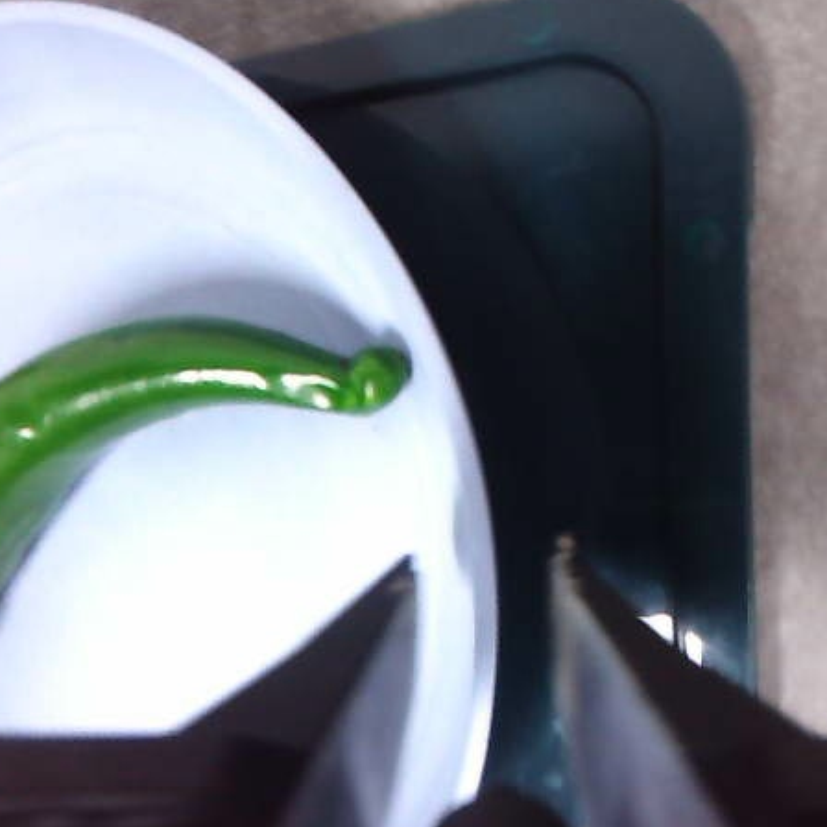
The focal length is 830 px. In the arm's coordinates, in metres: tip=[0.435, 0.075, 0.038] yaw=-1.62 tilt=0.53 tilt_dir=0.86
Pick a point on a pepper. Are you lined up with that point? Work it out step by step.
Pepper: pixel (104, 427)
Going straight down, the gripper lands at: (486, 575)
Gap right in the picture ~ -0.074 m
Gap up in the picture ~ 0.021 m
Picture right, in the arm's axes = (cos(yaw), sin(yaw)) = (cos(-1.62), sin(-1.62)) = (-0.049, -0.999)
Picture up, in the arm's axes = (-sin(yaw), cos(yaw)) = (0.999, -0.049)
Move = gap right * picture right + gap up * picture up = -0.074 * (-0.049, -0.999) + 0.021 * (0.999, -0.049) = (0.025, 0.073) m
New position = tip + move = (0.435, 0.075) + (0.025, 0.073) = (0.460, 0.148) m
Length of the move = sqrt(0.025**2 + 0.073**2) = 0.077 m
Lined up (within 0.02 m)? 0.077 >= 0.02, so no
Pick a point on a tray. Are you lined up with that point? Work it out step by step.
Tray: pixel (637, 323)
Going straight down, the gripper lands at: (486, 575)
Gap right in the picture ~ 0.020 m
Gap up in the picture ~ 0.041 m
Picture right, in the arm's axes = (cos(yaw), sin(yaw)) = (cos(-1.62), sin(-1.62)) = (-0.049, -0.999)
Picture up, in the arm's axes = (-sin(yaw), cos(yaw)) = (0.999, -0.049)
Move = gap right * picture right + gap up * picture up = 0.020 * (-0.049, -0.999) + 0.041 * (0.999, -0.049) = (0.040, -0.022) m
New position = tip + move = (0.435, 0.075) + (0.040, -0.022) = (0.475, 0.053) m
Length of the move = sqrt(0.040**2 + (-0.022)**2) = 0.046 m
Lined up (within 0.02 m)? 0.046 >= 0.02, so no
